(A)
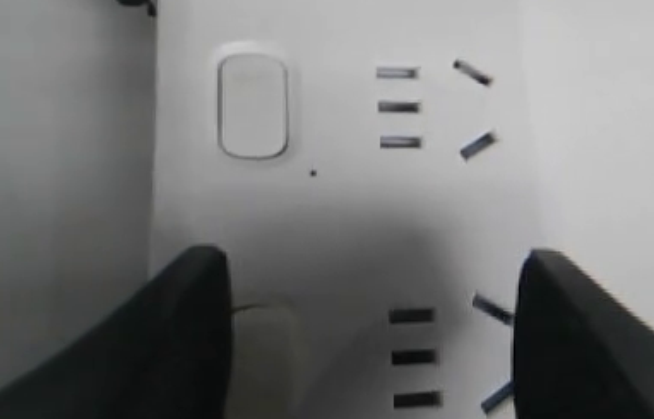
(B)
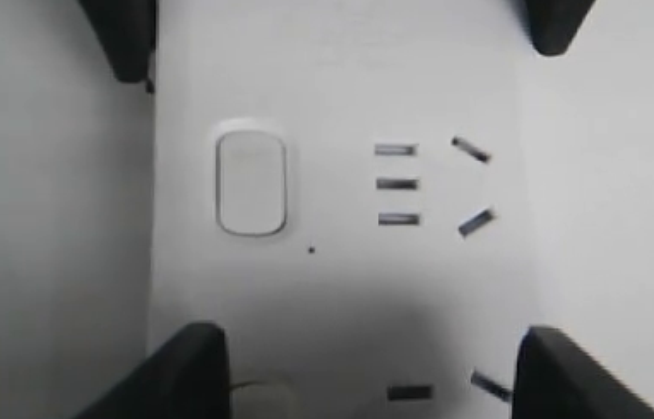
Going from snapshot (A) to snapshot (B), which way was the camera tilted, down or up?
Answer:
up
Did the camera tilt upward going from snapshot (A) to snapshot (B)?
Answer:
yes
